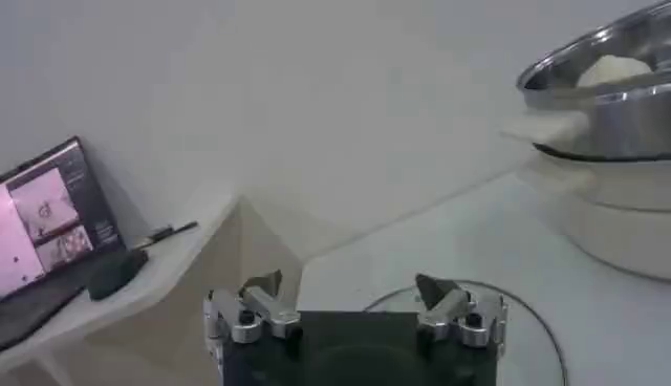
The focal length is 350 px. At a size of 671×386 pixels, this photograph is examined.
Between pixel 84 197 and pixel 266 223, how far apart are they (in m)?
0.359

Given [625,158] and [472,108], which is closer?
[625,158]

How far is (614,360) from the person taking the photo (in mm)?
309

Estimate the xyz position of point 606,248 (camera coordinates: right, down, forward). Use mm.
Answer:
(300, 60, 377)

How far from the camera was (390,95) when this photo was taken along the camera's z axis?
2.145ft

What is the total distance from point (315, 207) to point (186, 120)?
308mm

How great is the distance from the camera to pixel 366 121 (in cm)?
67.1

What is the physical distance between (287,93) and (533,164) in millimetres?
433

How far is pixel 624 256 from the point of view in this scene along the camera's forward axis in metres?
0.360

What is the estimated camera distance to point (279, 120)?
2.201 feet

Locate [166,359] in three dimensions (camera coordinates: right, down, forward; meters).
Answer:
(-0.412, 0.408, 0.846)

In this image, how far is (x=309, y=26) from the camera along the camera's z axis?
2.011 feet

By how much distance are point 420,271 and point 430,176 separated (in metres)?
0.229

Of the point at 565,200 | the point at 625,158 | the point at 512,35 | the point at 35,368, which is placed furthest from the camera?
the point at 35,368

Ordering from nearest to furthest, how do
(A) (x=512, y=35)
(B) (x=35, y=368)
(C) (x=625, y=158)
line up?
(C) (x=625, y=158) < (A) (x=512, y=35) < (B) (x=35, y=368)

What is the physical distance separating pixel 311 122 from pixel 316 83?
2.86 inches

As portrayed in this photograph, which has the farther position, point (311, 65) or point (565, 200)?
point (311, 65)

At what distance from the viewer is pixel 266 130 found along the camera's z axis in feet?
2.225

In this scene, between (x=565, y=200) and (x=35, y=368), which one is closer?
(x=565, y=200)

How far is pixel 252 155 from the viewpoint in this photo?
0.695 metres

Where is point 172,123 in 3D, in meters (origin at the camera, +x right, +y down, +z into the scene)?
(-0.314, -0.137, 0.673)

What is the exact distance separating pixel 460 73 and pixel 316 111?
27.8 centimetres

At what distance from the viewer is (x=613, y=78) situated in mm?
394
